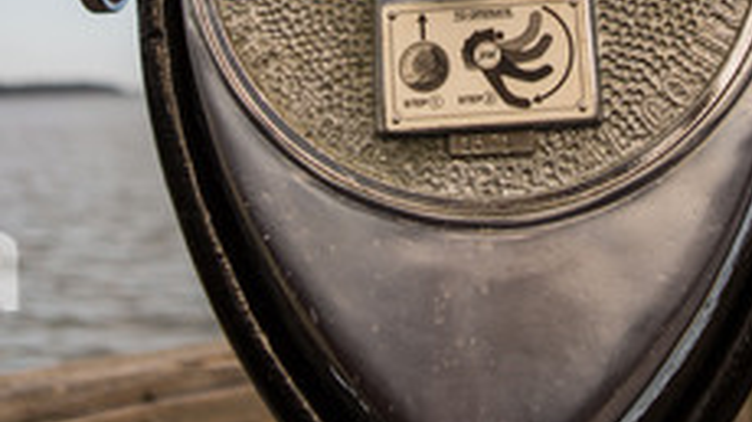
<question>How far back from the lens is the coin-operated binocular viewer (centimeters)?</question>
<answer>Approx. 102.8 cm</answer>
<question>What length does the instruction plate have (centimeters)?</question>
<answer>Approx. 9.5 cm</answer>
